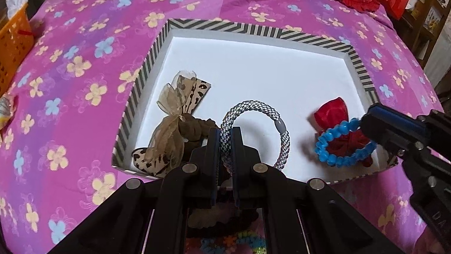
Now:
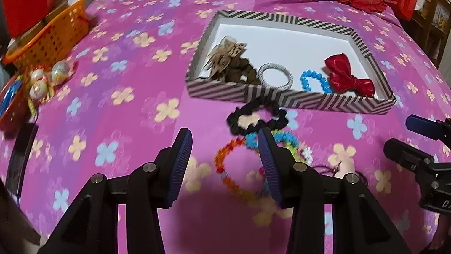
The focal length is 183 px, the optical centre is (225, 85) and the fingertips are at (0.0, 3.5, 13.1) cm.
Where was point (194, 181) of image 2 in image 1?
out of view
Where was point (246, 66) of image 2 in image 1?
[208, 136]
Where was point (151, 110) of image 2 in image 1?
[88, 187]
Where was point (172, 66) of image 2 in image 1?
[104, 116]
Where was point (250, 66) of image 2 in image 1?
[211, 135]
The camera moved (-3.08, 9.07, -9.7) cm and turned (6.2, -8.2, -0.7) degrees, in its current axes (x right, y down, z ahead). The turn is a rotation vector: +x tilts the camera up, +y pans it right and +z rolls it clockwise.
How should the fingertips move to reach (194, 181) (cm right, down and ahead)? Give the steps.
Match in image 1: out of view, so can't triangulate
Depth by eye ≈ 17.3 cm
Right of the camera ≈ -3.3 cm
Down from the camera ≈ 10.1 cm
Offset = (right, down, depth) - fingertips = (-3.3, 10.1, 17.3) - (0.0, 3.5, 13.1) = (-3.3, 6.6, 4.2) cm
Between the fingers? no
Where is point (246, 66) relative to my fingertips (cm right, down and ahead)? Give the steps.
Match in image 1: (208, 136)
Lens distortion: small
Corrected for the turn = (208, 136) rotated by (-6.2, 8.2, 0.7) degrees = (233, 158)
Parallax in y = 158 - 66 = 92 px
Pixels from centre = 158 - 85 = 73 px
Depth = (focal length * move down - pixels from centre * move ahead) / parallax = (183 * 9.07 - 73 * (-9.7)) / 92 = (1659.81 - (-708.1)) / 92 = 2367.91 / 92 = 25.7 cm
Right of the camera = (x - centre x) * depth / focal length = (246 - 225) * 25.7 / 183 = 2.9 cm
Down from the camera = (y - centre y) * depth / focal length = (66 - 85) * 25.7 / 183 = -2.7 cm
Offset = (right, down, depth) - fingertips = (2.9, -2.7, 25.7) - (0.0, 3.5, 13.1) = (2.9, -6.2, 12.6) cm
Between the fingers? no
